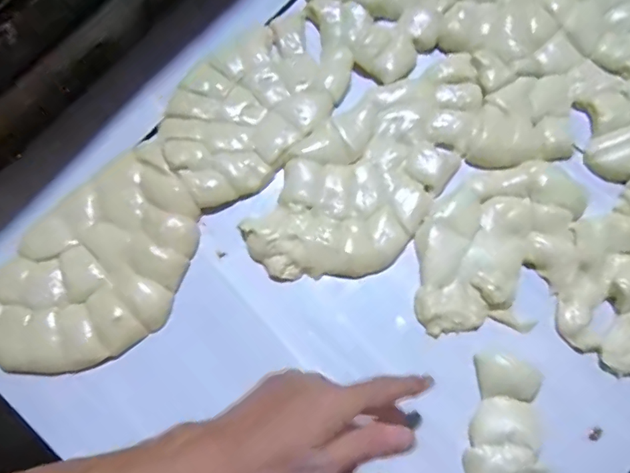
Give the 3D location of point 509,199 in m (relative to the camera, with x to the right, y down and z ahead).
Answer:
(0.169, -0.031, 0.428)

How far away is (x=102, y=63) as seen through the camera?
0.497 metres

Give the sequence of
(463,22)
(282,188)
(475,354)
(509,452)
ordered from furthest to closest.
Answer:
(463,22), (282,188), (475,354), (509,452)

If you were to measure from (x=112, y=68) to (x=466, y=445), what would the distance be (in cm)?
47.8

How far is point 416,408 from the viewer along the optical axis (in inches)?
15.12

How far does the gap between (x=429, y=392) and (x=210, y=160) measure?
278mm

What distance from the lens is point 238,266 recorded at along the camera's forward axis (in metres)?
0.431

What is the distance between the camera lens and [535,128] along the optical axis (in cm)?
45.1

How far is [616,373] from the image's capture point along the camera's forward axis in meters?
0.382

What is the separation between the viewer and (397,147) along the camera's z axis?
453 millimetres

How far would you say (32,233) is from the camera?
0.433 metres

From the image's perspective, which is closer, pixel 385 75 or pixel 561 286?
pixel 561 286

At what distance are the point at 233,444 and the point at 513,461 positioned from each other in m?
0.219

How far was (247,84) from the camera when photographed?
477 mm

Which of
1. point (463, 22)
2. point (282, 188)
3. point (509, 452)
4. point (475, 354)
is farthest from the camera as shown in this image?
point (463, 22)

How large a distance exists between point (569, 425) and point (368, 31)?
0.397 meters

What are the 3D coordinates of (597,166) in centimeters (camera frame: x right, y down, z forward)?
(25.1, -6.1, 43.9)

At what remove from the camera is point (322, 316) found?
16.70 inches

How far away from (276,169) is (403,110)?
130 mm

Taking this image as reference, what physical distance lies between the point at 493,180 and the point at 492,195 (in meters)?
0.014

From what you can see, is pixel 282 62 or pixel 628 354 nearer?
pixel 628 354

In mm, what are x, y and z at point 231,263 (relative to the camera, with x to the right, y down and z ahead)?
(-73, 25, 431)

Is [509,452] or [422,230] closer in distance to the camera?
[509,452]
